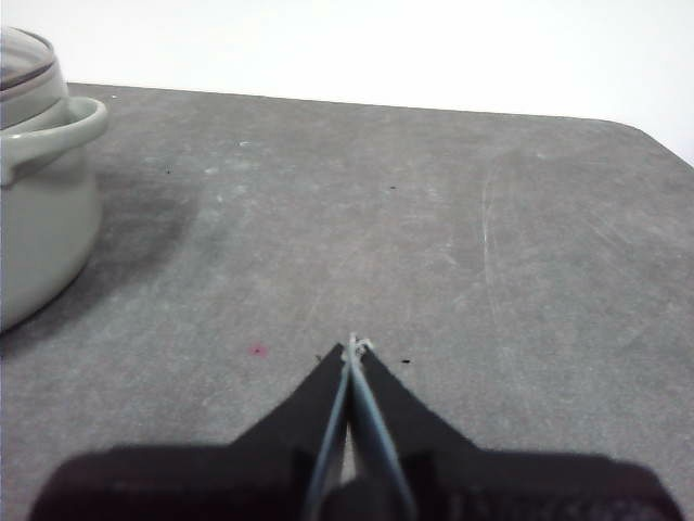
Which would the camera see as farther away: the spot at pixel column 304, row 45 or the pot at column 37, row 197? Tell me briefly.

It would be the spot at pixel column 304, row 45.

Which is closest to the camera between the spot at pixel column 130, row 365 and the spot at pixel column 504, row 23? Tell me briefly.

The spot at pixel column 130, row 365 is nearer the lens.

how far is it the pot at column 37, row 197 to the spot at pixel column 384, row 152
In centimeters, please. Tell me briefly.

About 38.4 cm apart.

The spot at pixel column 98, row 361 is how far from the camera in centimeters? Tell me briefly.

Roughly 27.8 cm.

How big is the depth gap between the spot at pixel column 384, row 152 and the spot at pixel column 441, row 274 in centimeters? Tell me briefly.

Roughly 19.9 cm farther from the camera.

